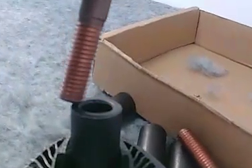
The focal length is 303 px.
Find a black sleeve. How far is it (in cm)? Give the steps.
Position in the image: (95, 129)
Edges: (65, 150), (120, 150)
Size in the image = 120 - 65 = 55 px
Physical size ~ 2.0 cm
Distance from the camera = focal length * physical size / size in the image = 303 * 2.0 / 55 = 11.0 cm
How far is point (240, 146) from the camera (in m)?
0.17
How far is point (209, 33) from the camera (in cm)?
31.2
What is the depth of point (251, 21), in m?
0.37
